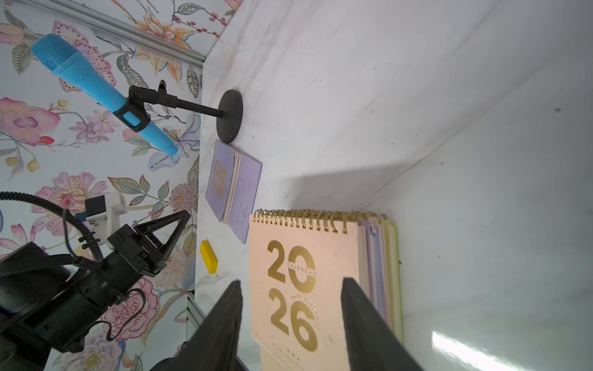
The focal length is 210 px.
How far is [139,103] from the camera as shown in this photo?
1.239 feet

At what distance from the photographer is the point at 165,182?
2.152ft

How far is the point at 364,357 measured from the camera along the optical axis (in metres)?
0.07

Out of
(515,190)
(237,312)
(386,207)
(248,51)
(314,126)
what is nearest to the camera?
(237,312)

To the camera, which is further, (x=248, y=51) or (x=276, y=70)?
(x=248, y=51)

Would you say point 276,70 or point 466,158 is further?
point 276,70

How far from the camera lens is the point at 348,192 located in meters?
0.23

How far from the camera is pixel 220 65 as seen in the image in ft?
1.82

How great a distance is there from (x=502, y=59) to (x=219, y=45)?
2.019 feet

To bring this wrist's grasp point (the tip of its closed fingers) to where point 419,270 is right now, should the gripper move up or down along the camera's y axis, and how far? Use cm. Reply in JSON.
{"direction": "down", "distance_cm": 2.1}

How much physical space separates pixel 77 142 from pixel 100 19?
0.32 meters

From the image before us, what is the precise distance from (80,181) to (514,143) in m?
0.80

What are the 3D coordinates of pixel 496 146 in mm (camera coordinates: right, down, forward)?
(143, -20, 142)

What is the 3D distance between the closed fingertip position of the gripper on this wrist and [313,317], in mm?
98

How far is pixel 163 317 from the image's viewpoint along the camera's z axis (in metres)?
0.63

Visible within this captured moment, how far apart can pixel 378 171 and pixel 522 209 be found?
0.324 ft

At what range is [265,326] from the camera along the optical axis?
22.2 centimetres

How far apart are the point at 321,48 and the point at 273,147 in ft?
0.49

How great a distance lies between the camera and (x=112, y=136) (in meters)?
0.58

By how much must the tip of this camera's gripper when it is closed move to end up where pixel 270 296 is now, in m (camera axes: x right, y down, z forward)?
(-0.020, 0.065, 0.121)

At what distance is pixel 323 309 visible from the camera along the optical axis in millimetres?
166

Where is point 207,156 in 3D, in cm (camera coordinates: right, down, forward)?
(-23.9, -5.9, 60.0)

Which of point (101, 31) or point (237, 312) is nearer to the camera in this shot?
point (237, 312)

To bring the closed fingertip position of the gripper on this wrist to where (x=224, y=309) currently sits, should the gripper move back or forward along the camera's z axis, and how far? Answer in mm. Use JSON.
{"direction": "back", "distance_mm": 20}

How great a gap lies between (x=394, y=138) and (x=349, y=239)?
105mm

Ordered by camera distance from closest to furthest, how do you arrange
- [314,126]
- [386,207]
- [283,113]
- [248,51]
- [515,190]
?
[515,190]
[386,207]
[314,126]
[283,113]
[248,51]

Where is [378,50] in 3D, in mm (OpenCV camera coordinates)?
(92, -122, 213)
